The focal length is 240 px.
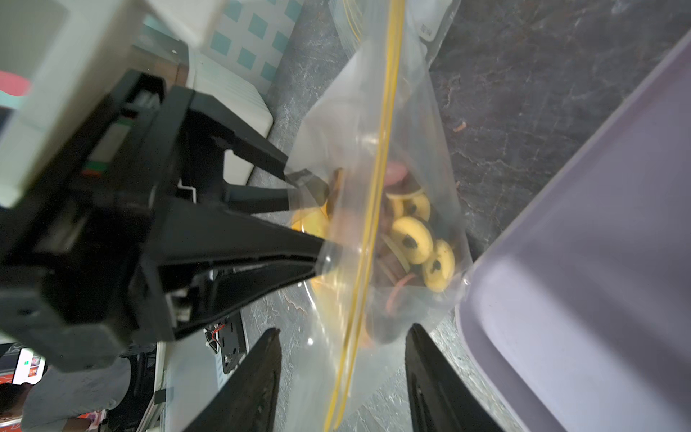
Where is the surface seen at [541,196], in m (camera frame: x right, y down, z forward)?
(0.104, -0.006, 0.124)

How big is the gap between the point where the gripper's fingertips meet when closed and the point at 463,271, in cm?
9.5

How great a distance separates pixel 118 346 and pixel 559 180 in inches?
8.14

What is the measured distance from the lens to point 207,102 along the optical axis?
0.397ft

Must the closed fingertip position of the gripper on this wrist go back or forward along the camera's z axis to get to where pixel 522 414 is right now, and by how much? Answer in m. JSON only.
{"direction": "forward", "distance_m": 0.020}

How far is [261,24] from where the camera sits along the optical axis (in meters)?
0.475

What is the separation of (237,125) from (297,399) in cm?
26.1

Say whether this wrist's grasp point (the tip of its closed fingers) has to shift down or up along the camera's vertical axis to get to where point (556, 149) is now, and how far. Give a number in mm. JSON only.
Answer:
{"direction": "up", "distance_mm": 80}

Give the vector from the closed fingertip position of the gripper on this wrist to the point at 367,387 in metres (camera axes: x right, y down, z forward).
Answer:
(0.021, 0.077, 0.090)

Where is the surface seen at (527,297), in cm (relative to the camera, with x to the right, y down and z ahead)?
(10.0, 4.4, 12.9)

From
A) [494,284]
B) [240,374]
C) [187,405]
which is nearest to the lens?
[240,374]

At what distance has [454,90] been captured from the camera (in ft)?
0.595

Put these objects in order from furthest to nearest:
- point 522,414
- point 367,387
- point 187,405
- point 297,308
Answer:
point 187,405, point 297,308, point 367,387, point 522,414

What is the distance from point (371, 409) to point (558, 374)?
131mm

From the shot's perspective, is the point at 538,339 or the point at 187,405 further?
the point at 187,405

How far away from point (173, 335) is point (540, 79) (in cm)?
23.1

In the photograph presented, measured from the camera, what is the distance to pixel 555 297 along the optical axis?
121 millimetres

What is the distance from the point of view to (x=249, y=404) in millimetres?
67

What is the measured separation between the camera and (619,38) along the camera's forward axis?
0.393 ft

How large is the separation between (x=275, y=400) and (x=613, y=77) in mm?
207

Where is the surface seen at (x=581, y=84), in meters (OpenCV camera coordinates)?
(0.128, -0.061, 0.128)

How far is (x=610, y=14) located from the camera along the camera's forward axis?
4.87 inches

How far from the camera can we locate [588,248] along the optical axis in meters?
0.115

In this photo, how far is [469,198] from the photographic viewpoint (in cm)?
16.0

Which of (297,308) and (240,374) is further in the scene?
(297,308)

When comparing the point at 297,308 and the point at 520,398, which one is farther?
the point at 297,308

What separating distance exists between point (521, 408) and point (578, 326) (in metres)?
0.046
